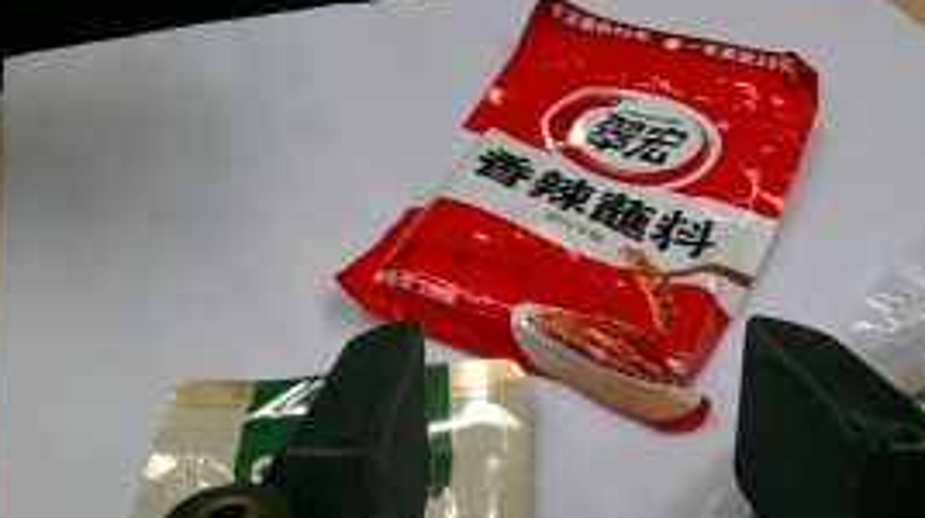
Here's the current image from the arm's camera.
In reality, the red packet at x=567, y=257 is six inches wide.
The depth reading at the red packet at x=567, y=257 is twelve inches.
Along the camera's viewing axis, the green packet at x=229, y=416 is eleven inches out.
